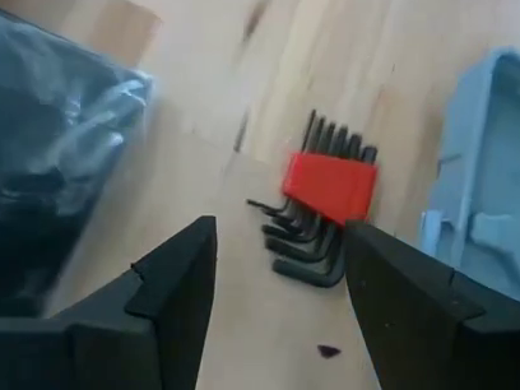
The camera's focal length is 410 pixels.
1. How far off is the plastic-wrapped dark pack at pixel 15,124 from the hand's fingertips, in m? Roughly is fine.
The gap is 0.08 metres.
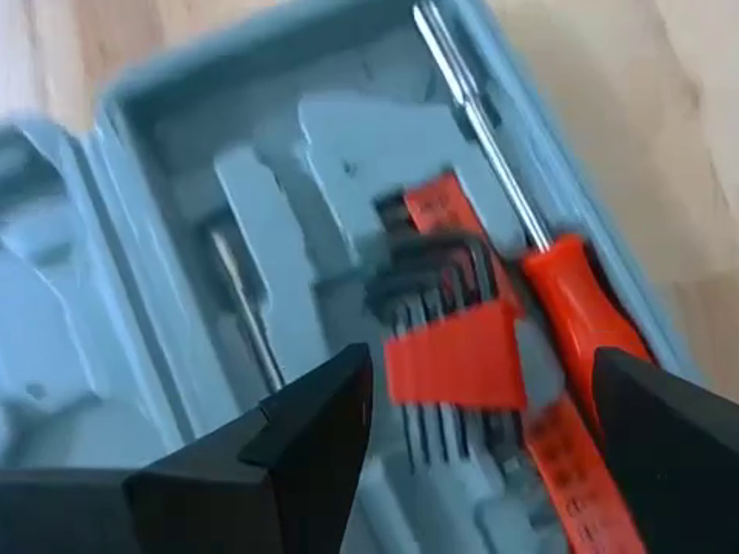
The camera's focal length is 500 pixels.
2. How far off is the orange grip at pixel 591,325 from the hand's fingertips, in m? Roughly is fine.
The gap is 0.04 metres.
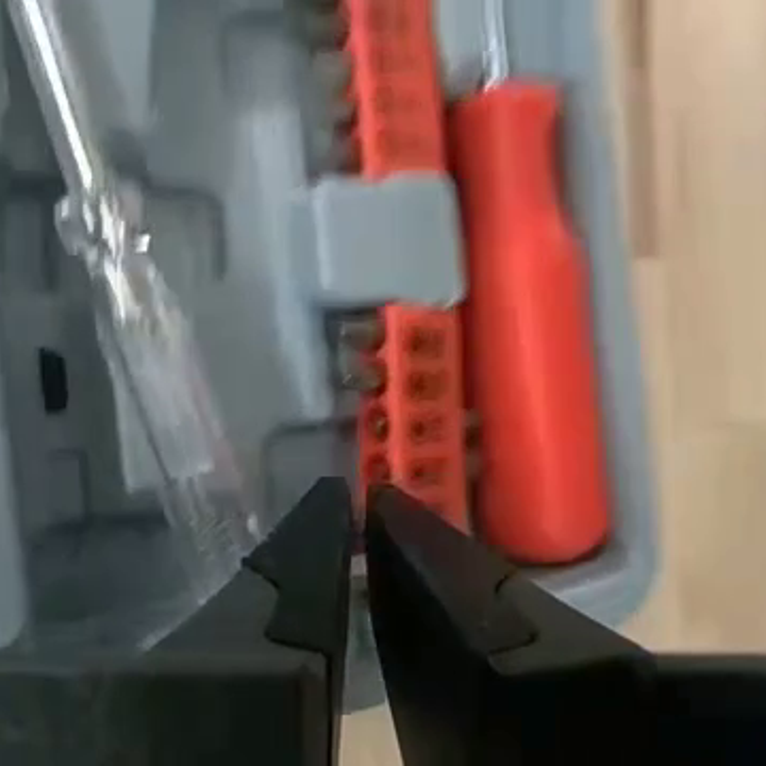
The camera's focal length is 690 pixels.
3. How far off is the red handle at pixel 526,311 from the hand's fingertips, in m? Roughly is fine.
The gap is 0.05 metres.
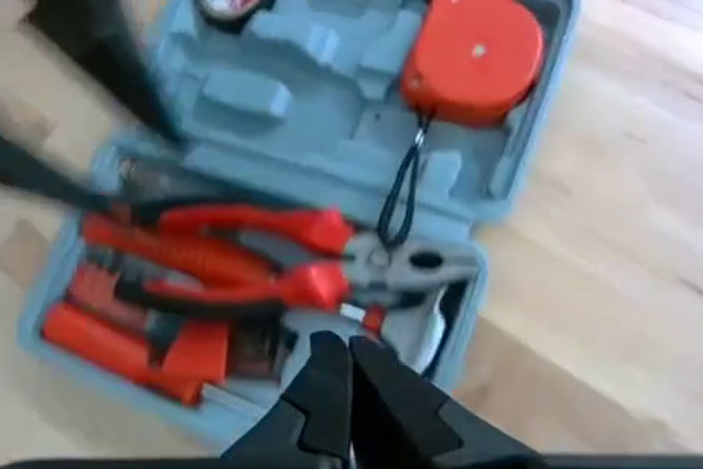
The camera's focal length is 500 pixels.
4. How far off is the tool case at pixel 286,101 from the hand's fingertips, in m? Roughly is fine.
The gap is 0.19 metres.
